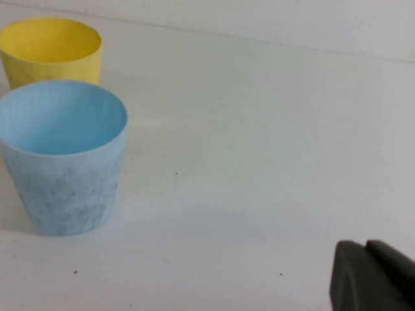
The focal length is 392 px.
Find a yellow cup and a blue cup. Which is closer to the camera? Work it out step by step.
Yellow cup: pixel (52, 54), depth ~ 33.8 cm
Blue cup: pixel (62, 156), depth ~ 20.8 cm
Comparison: 20.8 < 33.8
Closer to the camera: blue cup
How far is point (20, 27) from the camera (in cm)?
31.3
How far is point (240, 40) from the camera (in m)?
0.54
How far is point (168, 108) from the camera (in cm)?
40.1
